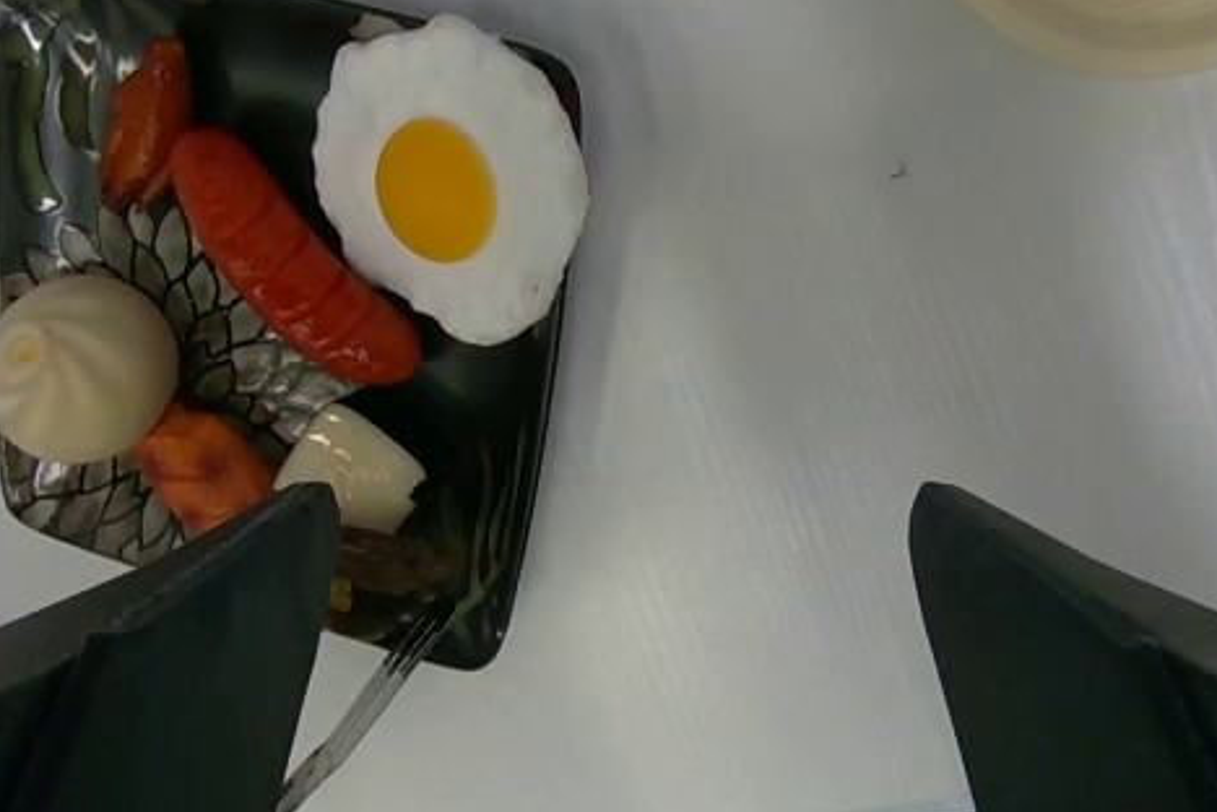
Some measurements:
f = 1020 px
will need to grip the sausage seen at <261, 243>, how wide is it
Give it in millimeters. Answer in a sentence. To grasp the sausage seen at <261, 243>, the gripper must open about 27 millimeters.
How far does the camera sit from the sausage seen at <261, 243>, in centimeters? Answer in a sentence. The sausage seen at <261, 243> appears at a camera distance of 28.9 centimeters.
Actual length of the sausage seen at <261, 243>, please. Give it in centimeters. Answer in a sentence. The longest visible dimension of the sausage seen at <261, 243> is 9.1 centimeters.
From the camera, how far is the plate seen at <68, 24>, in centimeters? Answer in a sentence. The distance from the camera to the plate seen at <68, 24> is 29.8 centimeters.
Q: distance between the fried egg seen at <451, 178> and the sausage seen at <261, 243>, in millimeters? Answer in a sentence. The estimated distance from the sausage seen at <261, 243> to the fried egg seen at <451, 178> is 61 millimeters.
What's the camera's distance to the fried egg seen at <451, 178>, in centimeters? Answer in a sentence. In camera coordinates, the fried egg seen at <451, 178> has a depth of 27.3 centimeters.
